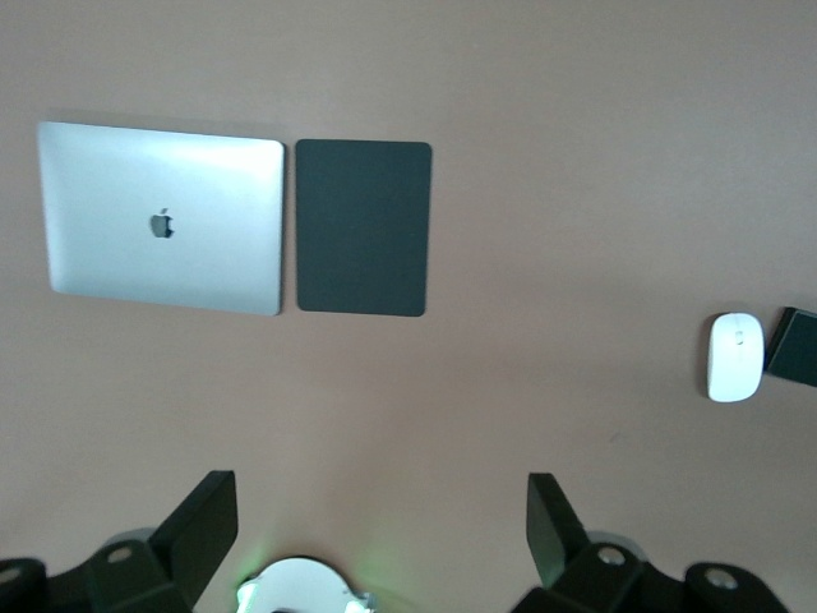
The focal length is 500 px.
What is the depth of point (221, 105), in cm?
57.9
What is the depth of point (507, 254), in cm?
59.7
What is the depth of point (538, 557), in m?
0.138
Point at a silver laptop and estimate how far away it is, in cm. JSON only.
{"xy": [166, 217], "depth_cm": 60.7}
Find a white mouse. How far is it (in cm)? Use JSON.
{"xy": [735, 339], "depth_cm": 57.9}
